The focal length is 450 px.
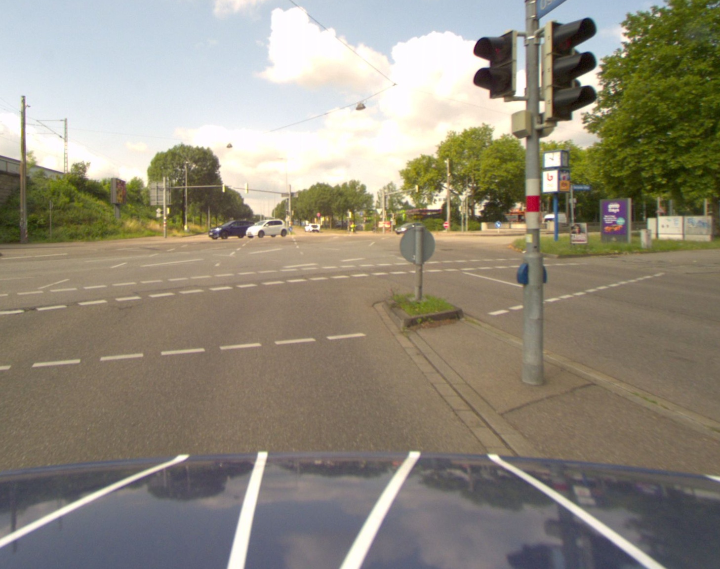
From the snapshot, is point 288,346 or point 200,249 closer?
point 288,346

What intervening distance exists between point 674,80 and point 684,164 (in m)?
5.27

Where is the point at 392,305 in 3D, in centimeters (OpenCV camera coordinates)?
(54, 41, 966)

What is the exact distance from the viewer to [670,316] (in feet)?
32.1

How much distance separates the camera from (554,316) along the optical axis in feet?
30.2

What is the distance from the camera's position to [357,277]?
46.0 feet

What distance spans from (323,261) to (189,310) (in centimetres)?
1123

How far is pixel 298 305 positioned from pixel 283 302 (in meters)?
0.42

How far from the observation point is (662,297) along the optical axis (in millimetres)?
11983

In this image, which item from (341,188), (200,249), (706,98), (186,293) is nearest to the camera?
(186,293)

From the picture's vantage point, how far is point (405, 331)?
7501mm

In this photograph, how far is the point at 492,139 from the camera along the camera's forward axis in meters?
75.7

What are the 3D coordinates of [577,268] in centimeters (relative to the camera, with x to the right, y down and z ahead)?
(748, -70, 1838)

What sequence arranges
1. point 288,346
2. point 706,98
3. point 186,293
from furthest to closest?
point 706,98
point 186,293
point 288,346

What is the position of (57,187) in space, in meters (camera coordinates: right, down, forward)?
(-29.33, -9.12, 37.77)

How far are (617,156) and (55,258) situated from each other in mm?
36903

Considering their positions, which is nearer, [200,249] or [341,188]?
[200,249]

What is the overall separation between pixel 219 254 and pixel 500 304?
1326 centimetres

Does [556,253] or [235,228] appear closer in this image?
[556,253]

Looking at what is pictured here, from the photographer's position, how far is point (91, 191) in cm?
4997

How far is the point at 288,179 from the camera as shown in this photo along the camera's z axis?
2231 inches

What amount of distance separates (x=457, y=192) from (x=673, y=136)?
4849 centimetres

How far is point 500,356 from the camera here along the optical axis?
562 cm
